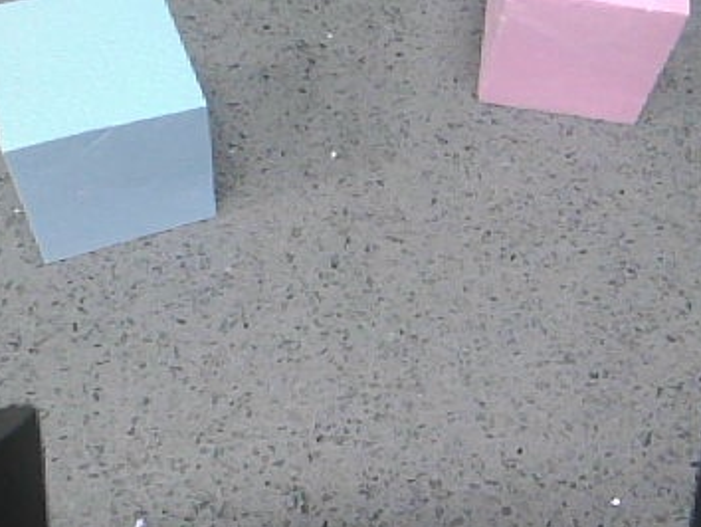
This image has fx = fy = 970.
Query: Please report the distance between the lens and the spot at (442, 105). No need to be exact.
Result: The depth is 375 mm.
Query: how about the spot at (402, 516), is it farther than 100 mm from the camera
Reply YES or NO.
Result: YES.
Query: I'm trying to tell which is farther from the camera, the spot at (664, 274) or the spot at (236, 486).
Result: The spot at (664, 274), by depth.
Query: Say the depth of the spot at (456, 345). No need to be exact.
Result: About 322 mm.
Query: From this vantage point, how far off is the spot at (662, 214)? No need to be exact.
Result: That's 354 mm.
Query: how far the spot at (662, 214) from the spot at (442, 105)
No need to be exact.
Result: I'd say 92 mm.
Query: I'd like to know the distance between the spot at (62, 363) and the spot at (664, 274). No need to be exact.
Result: I get 206 mm.
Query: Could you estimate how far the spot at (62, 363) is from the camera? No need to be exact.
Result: The spot at (62, 363) sits about 310 mm away.
